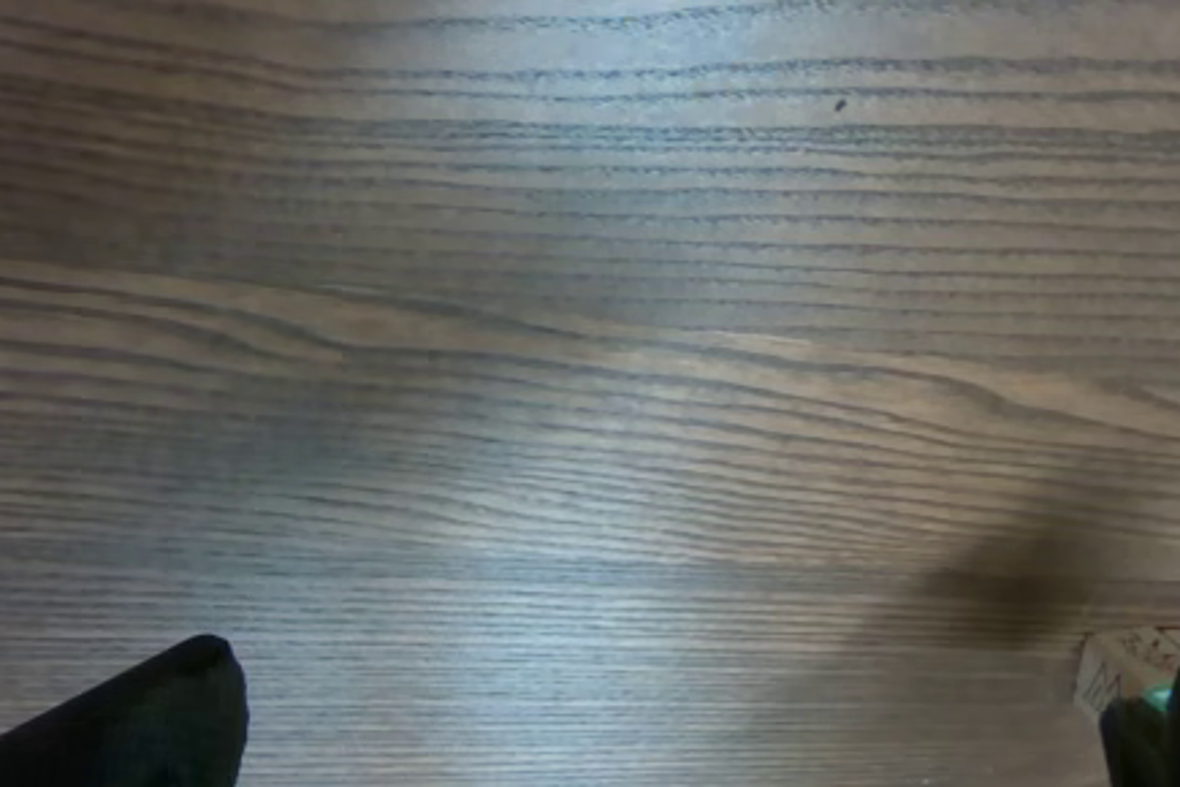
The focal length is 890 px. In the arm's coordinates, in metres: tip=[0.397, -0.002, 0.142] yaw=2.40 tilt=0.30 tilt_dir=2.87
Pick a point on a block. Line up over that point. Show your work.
Block: pixel (1132, 658)
Spot straight below the gripper: (539, 329)
Error right in the picture ≈ 0.203 m
Error up in the picture ≈ -0.131 m
Picture right, in the arm's axes = (cos(yaw), sin(yaw)) = (cos(2.40), sin(2.40)) = (-0.737, 0.675)
Picture up, in the arm's axes = (-sin(yaw), cos(yaw)) = (-0.675, -0.737)
Move = error right · picture right + error up · picture up = 0.203 · (-0.737, 0.675) + (-0.131) · (-0.675, -0.737) = (-0.061, 0.234) m
Goal = tip + move = (0.397, -0.002) + (-0.061, 0.234) = (0.336, 0.232) m
Distance to move = √((-0.061)² + 0.234²) = 0.242 m
Lined up before moving (within 0.02 m)? 0.242 ≥ 0.02, so no
